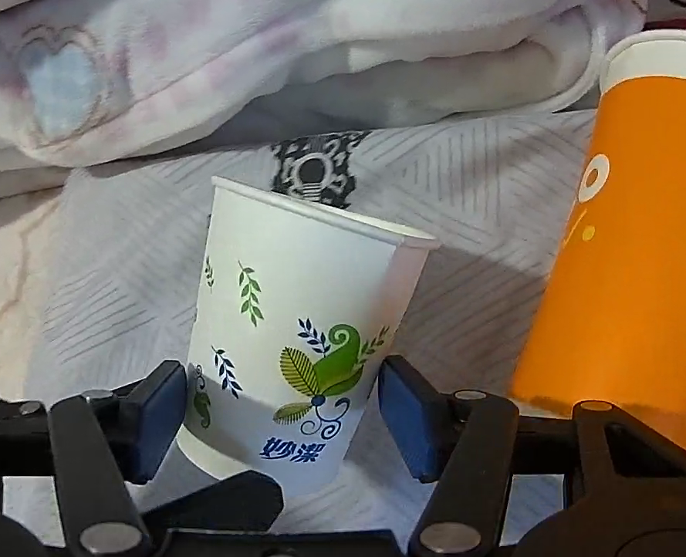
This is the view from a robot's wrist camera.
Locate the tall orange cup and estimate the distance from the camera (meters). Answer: x=671, y=232, 0.14 m
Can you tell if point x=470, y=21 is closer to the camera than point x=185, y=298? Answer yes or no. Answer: Yes
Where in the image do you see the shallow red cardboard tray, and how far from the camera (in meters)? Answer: I can't spot any shallow red cardboard tray.
